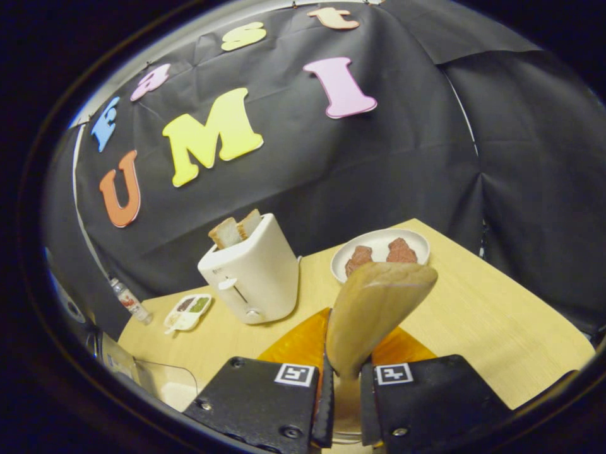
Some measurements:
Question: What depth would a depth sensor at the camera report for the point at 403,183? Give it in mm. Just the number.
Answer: 576

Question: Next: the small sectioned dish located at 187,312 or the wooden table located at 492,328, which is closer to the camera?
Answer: wooden table

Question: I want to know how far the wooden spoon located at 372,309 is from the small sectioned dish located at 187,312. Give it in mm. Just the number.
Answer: 558

